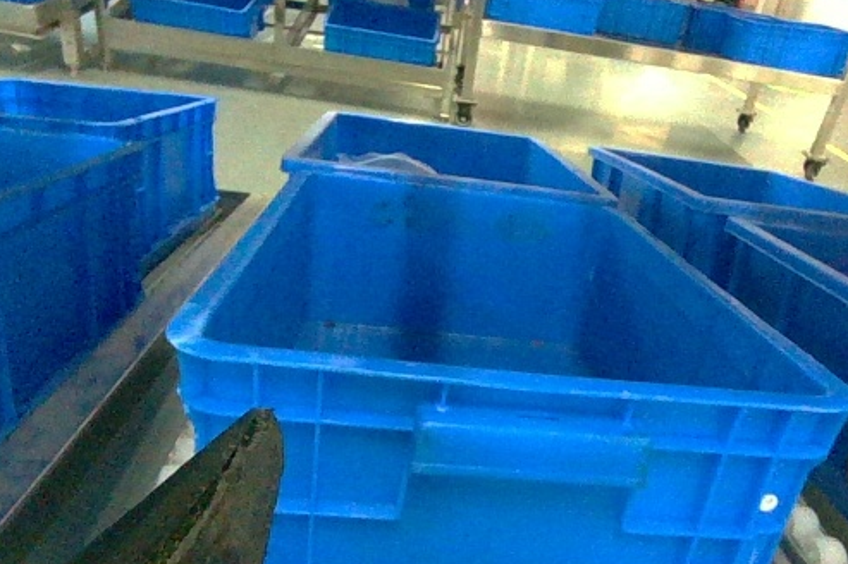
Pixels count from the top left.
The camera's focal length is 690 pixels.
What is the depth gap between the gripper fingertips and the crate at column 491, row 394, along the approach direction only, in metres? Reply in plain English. The forward distance from the fingertips along the gripper's axis to the crate at column 491, row 394 is 0.159 m.
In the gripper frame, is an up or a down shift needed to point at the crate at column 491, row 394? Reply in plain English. For pointing at the crate at column 491, row 394, the required vertical shift in the gripper's frame is down.
